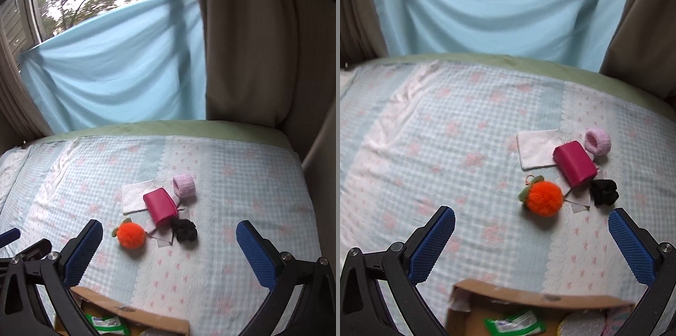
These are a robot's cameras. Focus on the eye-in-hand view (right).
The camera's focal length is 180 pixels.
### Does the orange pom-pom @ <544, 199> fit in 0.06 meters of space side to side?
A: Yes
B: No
B

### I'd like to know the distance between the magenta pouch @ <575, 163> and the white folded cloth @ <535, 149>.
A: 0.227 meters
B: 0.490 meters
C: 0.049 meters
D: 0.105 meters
D

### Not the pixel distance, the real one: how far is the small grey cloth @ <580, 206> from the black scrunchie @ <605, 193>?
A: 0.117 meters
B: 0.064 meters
B

